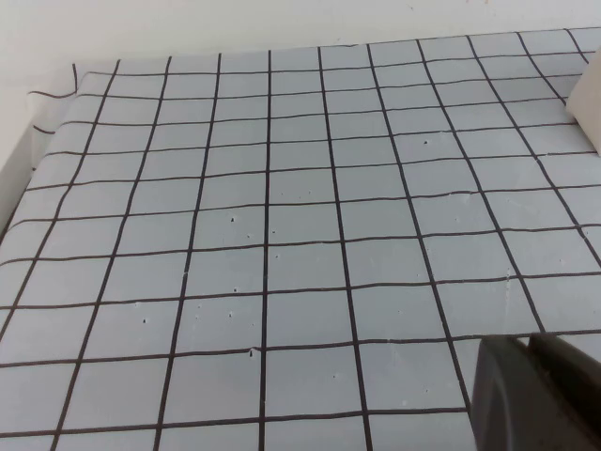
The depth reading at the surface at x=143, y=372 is 29.7 cm.
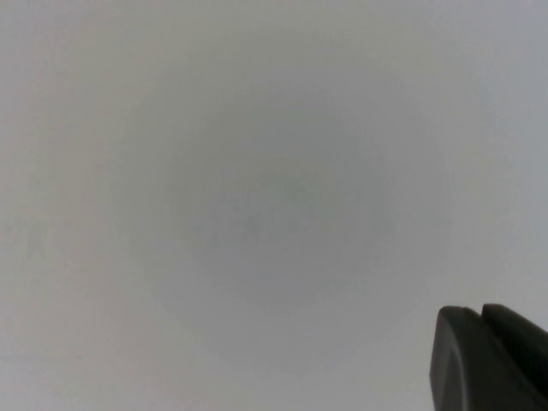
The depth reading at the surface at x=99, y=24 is 28.9 cm.
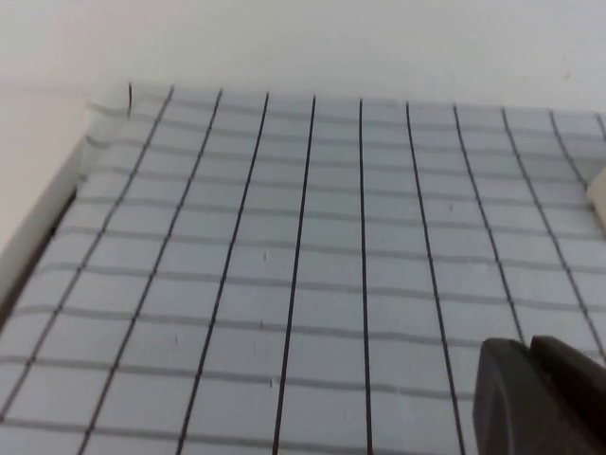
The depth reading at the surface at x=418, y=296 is 39.1 cm.
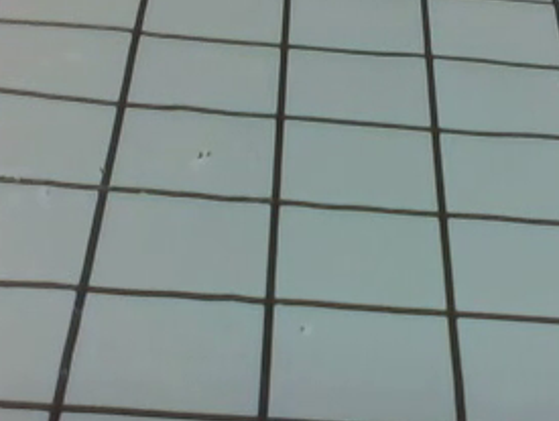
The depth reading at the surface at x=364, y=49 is 53.1 cm.
